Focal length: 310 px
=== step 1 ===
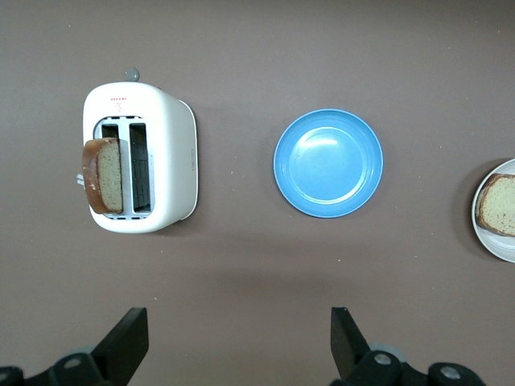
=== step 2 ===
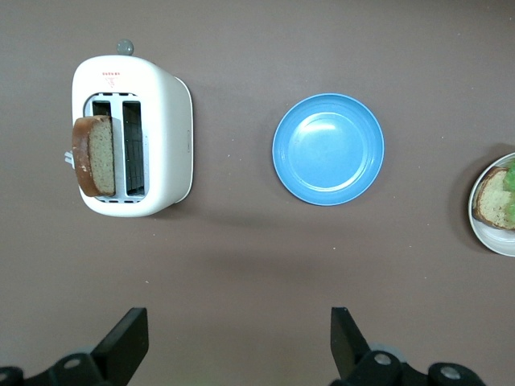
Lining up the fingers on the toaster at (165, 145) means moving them 0.12m left and 0.11m up.
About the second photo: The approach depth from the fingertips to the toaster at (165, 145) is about 0.28m.
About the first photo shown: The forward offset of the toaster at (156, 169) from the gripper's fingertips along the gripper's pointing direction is 0.29m.
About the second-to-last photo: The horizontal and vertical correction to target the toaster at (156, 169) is 0.14m left and 0.08m up.
